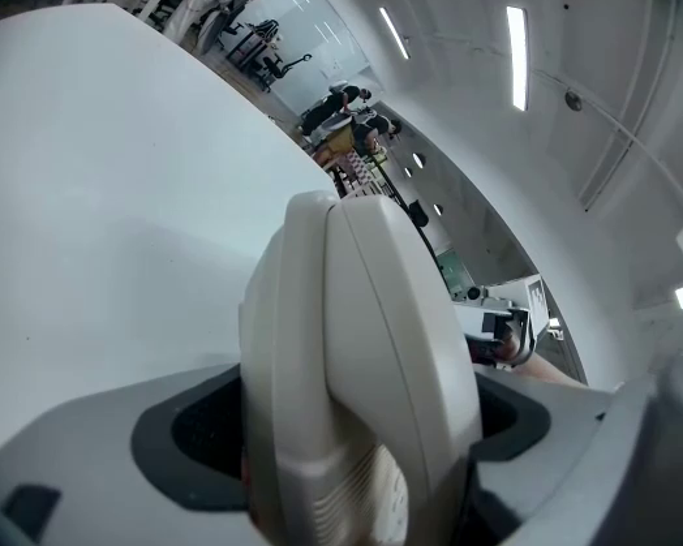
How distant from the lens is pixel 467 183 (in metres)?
2.61

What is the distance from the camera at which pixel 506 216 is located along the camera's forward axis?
2140 mm

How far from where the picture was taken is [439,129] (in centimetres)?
288.0

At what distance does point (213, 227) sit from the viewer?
0.14m

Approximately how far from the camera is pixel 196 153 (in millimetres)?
147

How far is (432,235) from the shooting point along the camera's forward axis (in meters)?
3.94

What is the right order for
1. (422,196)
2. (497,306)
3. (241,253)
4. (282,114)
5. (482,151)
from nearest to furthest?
(241,253) → (497,306) → (482,151) → (282,114) → (422,196)

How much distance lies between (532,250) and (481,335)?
9.588 ft

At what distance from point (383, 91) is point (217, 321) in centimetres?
590.8

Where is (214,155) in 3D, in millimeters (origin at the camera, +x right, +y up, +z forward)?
(-132, 121, 168)

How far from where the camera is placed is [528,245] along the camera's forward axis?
1928 millimetres

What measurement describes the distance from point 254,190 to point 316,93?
5380 millimetres

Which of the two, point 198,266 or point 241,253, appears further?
point 241,253

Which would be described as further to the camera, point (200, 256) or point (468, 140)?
point (468, 140)

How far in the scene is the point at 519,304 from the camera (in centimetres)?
16.9

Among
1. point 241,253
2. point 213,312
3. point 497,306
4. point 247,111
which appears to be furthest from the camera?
point 247,111

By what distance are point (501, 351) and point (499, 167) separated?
3.41 metres

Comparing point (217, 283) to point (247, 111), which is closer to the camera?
point (217, 283)

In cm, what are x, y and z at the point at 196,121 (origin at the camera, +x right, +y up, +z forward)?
(-16.1, 16.5, 15.8)

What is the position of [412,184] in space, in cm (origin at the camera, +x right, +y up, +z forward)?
(161.4, 205.1, 414.4)

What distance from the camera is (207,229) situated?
13.2cm

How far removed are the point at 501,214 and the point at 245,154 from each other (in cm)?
311.0

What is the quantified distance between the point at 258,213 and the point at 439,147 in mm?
3843
